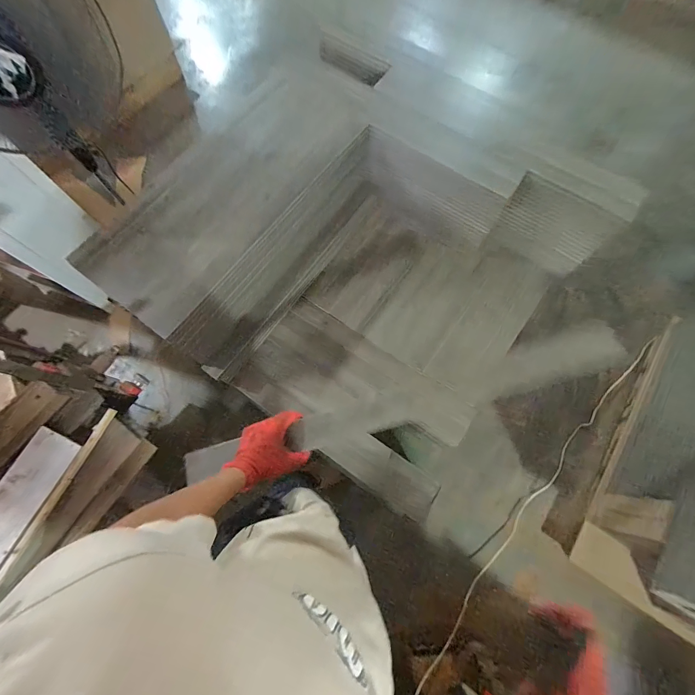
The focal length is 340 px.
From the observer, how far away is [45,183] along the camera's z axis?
1320 millimetres

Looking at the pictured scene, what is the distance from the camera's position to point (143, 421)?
4.959ft

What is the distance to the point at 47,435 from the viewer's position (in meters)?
1.00

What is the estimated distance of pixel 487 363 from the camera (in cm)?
113.6

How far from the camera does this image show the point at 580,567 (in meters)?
1.29

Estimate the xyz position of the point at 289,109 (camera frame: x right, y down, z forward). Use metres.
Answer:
(-0.179, -0.733, 1.055)

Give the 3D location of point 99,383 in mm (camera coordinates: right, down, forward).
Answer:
(-838, 122, 1159)

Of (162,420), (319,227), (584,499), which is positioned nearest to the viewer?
(319,227)

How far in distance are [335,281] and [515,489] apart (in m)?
1.15

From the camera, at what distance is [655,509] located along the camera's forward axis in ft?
3.60

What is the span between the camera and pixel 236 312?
3.421ft

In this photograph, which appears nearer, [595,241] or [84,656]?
[84,656]

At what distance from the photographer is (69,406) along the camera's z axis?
1068 millimetres

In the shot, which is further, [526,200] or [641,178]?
[641,178]

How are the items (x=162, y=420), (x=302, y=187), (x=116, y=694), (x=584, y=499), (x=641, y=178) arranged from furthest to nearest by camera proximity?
(x=641, y=178) → (x=162, y=420) → (x=584, y=499) → (x=302, y=187) → (x=116, y=694)

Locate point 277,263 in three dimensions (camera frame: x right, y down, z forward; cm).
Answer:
(-22.2, -26.7, 108.1)

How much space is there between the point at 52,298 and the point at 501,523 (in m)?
2.42

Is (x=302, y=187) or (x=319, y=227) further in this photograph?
(x=319, y=227)

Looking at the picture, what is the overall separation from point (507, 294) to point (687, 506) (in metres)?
0.81

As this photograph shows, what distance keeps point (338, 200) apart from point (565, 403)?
126.2 centimetres

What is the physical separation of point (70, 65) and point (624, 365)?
206.0 cm

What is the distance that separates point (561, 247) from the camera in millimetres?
1099

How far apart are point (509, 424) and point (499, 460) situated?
15.9cm
